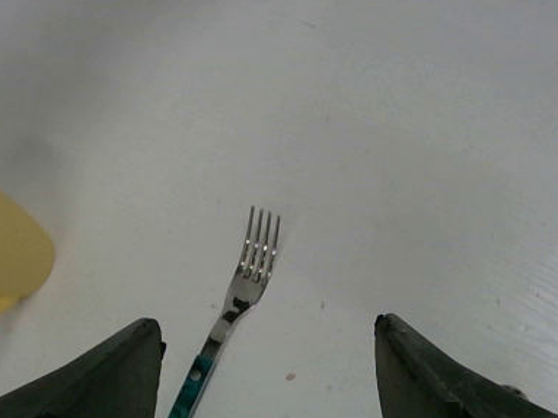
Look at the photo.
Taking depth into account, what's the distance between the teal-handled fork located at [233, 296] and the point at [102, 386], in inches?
My estimate is 10.5 inches.
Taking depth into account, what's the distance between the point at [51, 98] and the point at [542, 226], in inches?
My estimate is 15.4 inches.
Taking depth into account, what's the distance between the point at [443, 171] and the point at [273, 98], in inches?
My estimate is 5.2 inches.
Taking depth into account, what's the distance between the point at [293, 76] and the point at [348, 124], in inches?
My estimate is 2.3 inches.
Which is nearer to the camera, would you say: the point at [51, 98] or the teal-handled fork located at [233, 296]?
The teal-handled fork located at [233, 296] is closer.
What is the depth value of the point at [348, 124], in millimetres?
384 millimetres, roughly.
